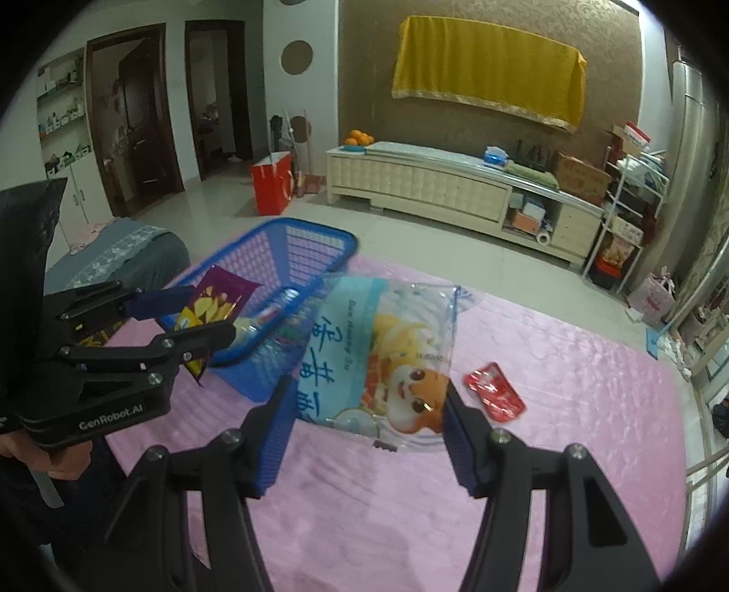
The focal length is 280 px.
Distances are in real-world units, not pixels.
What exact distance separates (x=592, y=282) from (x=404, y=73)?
5.675 ft

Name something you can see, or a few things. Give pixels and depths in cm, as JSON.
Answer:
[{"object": "cartoon animal", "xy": [387, 355], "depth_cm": 11.3}]

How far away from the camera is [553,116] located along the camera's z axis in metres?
1.06

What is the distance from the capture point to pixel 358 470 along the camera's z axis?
0.28 metres

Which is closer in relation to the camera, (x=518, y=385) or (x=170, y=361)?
(x=170, y=361)

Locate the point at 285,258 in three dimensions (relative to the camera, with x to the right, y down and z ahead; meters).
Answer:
(-0.142, -0.091, 0.477)

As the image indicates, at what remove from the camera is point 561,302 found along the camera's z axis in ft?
3.83

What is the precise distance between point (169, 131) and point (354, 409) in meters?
3.22

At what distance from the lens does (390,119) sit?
1.62 meters

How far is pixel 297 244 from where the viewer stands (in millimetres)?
451

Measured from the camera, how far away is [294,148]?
6.185 ft

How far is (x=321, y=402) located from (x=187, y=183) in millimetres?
3332

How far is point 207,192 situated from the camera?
2.24 m

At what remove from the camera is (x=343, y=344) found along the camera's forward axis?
12.3 cm

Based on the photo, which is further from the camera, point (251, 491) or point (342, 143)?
point (342, 143)

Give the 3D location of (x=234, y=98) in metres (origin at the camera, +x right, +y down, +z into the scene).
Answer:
(-1.684, -2.719, 2.518)

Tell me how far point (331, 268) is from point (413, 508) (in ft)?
0.98

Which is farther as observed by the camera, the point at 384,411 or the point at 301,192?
the point at 301,192
